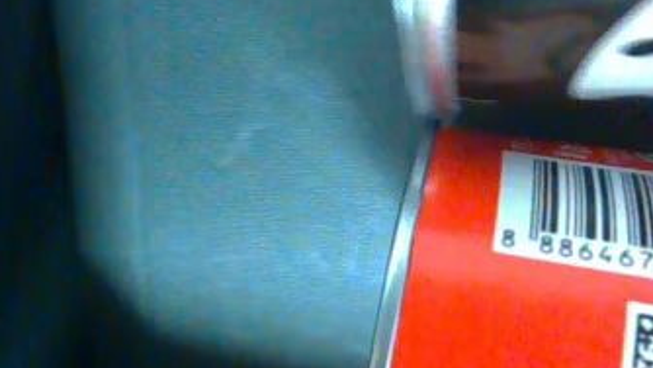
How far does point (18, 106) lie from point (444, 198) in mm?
95

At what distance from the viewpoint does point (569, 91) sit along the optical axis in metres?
0.12

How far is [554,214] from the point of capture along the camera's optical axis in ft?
0.33

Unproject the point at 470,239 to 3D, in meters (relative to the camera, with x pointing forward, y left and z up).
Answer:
(0.097, -0.021, -0.008)

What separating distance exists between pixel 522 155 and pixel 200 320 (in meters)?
0.09

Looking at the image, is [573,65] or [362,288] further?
[362,288]

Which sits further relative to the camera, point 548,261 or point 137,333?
point 137,333

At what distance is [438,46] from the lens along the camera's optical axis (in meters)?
0.12

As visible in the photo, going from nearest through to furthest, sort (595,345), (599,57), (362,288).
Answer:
(595,345) → (599,57) → (362,288)

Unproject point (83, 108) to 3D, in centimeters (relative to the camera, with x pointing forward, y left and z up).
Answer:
(14.9, 5.8, 1.8)

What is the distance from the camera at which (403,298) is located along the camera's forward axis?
0.310 feet

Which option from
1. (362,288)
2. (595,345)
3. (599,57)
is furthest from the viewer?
(362,288)

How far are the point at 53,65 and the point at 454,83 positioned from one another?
91 millimetres

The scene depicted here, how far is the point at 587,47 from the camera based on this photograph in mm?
122

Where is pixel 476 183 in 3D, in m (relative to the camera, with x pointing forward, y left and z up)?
(0.104, -0.024, 0.000)

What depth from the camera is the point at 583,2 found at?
120 mm

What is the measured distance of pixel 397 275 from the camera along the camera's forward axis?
96mm

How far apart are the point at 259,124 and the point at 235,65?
0.045 ft

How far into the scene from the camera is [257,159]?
0.14 m

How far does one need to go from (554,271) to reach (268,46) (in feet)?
0.24

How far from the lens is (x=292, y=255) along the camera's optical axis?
0.14 m

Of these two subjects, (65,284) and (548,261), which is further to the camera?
(65,284)

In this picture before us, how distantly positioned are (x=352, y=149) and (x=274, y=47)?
0.03 m
